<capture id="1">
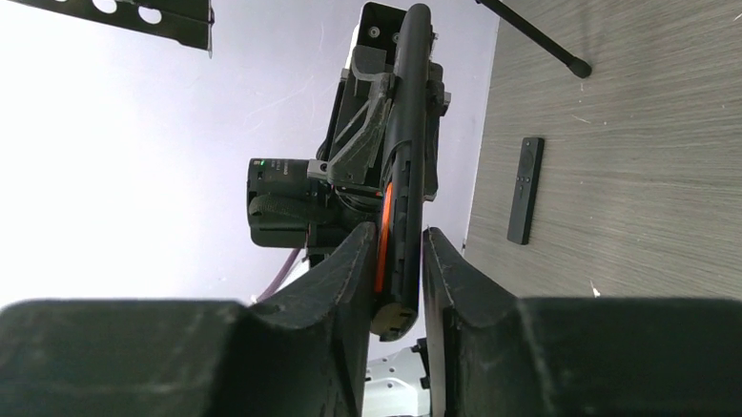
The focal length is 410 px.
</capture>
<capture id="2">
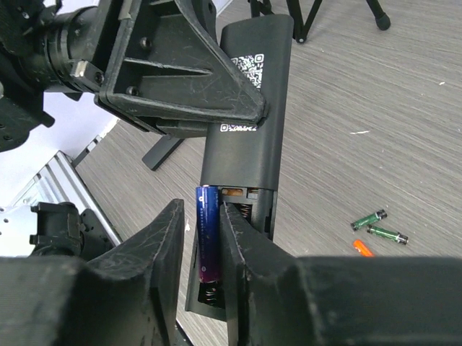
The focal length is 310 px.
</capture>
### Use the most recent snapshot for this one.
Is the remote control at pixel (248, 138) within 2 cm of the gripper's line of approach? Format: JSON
{"answer": false}

